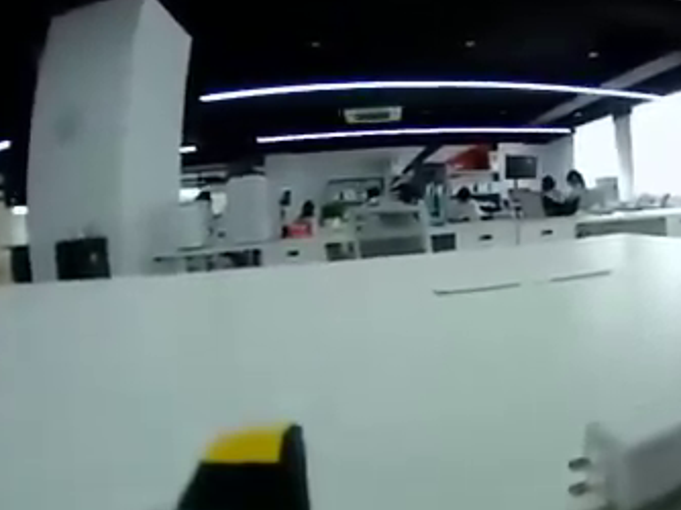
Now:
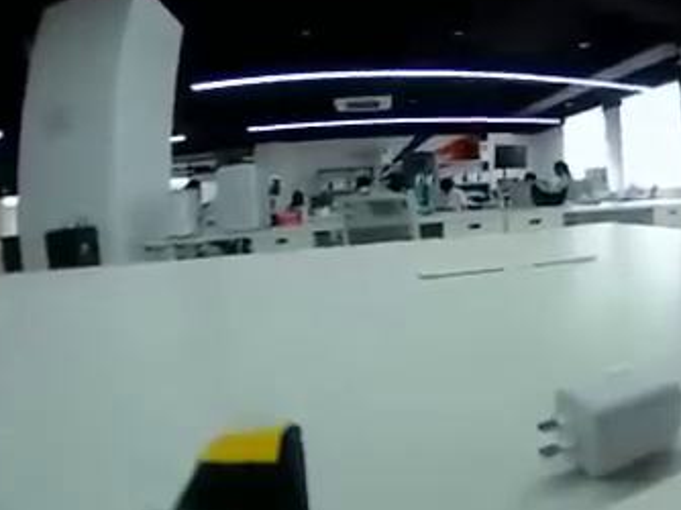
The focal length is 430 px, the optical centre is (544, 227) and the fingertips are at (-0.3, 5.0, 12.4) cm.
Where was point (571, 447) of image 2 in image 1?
[602, 485]
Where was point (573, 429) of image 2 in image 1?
[605, 466]
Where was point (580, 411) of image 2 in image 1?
[612, 447]
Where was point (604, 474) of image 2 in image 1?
out of view
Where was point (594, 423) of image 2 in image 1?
[626, 459]
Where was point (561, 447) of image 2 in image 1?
[591, 485]
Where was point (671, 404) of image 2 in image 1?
out of view
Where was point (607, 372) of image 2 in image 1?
[638, 404]
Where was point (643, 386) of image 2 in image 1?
[676, 418]
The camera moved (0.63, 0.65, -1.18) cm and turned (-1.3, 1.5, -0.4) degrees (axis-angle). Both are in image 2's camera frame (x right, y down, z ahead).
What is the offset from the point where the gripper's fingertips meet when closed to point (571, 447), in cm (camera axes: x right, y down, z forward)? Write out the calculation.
Match in image 1: (602, 485)
Lens distortion: too large to triangulate
Depth by eye ~ 16.0 cm
Right of the camera ~ 1.1 cm
Down from the camera ~ 9.0 cm
Offset = (right, down, depth) - fingertips = (1.1, 9.0, 16.0) - (-0.3, 5.0, 12.4) = (1.4, 4.0, 3.6) cm
Would closing now pinch that exact spot? no
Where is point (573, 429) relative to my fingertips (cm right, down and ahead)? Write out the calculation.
Match in image 1: (605, 466)
Lens distortion: too large to triangulate
Depth by eye ~ 15.9 cm
Right of the camera ~ 1.2 cm
Down from the camera ~ 8.1 cm
Offset = (right, down, depth) - fingertips = (1.2, 8.1, 15.9) - (-0.3, 5.0, 12.4) = (1.5, 3.1, 3.5) cm
Would closing now pinch that exact spot? no
